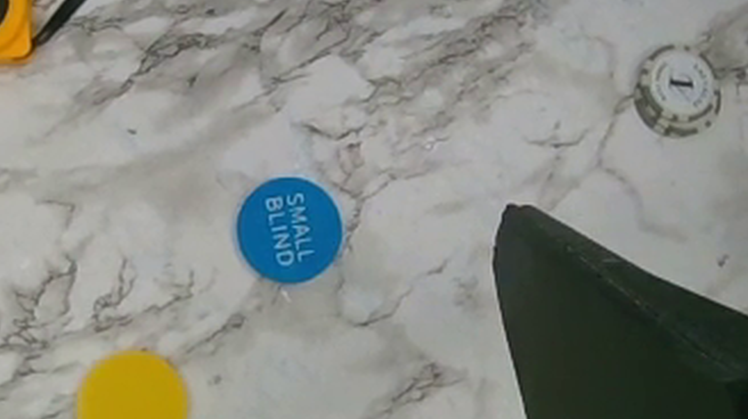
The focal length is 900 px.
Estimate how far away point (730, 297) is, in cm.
43.6
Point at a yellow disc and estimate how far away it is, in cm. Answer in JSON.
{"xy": [131, 399], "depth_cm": 40.5}
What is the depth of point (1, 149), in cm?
42.6
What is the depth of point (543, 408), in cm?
12.4
